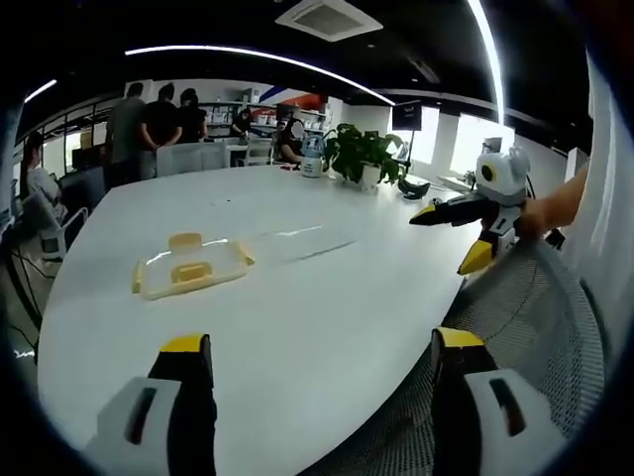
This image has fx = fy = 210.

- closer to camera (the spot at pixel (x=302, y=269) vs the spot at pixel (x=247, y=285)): the spot at pixel (x=247, y=285)
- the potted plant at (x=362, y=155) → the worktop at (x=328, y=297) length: 67 centimetres
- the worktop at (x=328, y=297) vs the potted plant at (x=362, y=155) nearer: the worktop
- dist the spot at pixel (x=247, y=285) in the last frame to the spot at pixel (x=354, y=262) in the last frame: 19 centimetres
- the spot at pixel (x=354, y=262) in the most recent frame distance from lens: 37 centimetres
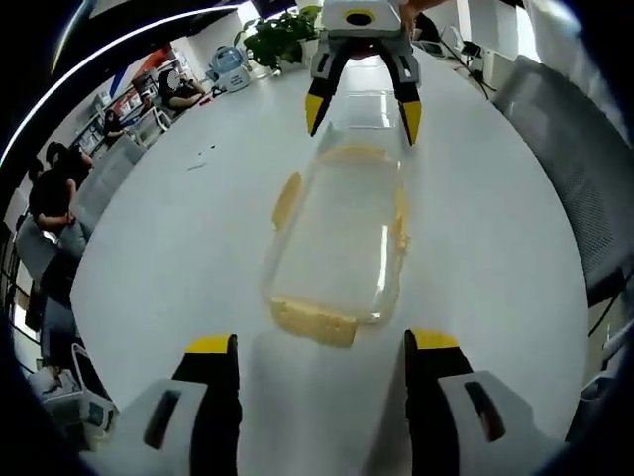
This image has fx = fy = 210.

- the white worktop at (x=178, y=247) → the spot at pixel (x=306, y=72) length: 66 centimetres
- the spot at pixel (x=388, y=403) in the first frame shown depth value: 15 centimetres
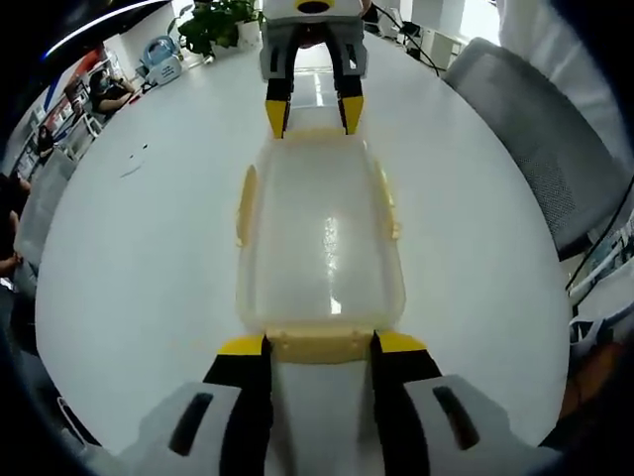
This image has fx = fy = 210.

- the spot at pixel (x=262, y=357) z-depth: 8 centimetres
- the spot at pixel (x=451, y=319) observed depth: 12 centimetres
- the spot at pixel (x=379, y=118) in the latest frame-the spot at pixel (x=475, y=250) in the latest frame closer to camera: the spot at pixel (x=475, y=250) in the latest frame
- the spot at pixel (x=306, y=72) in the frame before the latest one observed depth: 54 centimetres
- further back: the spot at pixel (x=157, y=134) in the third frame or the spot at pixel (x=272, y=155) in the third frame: the spot at pixel (x=157, y=134) in the third frame
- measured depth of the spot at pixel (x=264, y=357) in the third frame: 8 centimetres
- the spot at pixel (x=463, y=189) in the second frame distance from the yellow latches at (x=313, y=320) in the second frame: 19 centimetres
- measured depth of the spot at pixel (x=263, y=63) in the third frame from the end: 342 centimetres
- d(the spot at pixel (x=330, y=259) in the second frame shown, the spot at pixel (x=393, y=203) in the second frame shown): 8 centimetres
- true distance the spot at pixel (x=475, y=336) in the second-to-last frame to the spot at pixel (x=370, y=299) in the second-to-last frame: 9 centimetres
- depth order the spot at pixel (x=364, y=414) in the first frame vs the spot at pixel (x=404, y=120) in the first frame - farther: the spot at pixel (x=404, y=120) in the first frame
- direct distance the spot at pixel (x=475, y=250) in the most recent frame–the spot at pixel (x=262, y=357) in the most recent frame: 18 centimetres
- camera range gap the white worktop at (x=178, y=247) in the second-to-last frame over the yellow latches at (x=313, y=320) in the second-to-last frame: 8 centimetres
